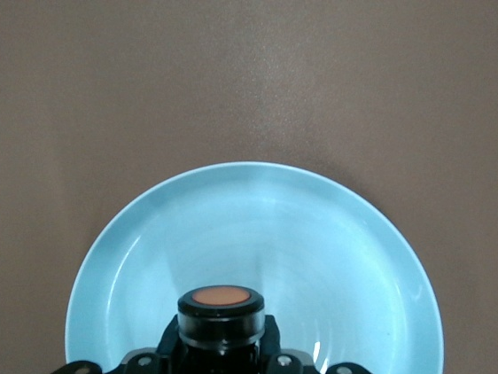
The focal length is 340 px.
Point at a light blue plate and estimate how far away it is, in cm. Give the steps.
Location: (276, 229)
Edge pixels: (88, 253), (435, 300)
Apparent span = √((435 − 88)² + (300 − 253)²) = 350 px
Real span ≈ 17.0 cm
Distance = focal length × real span ÷ apparent span = 340 × 17.0 ÷ 350 = 16.5 cm
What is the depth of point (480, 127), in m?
0.173
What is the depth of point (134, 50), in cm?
18.1
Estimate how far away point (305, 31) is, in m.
0.175
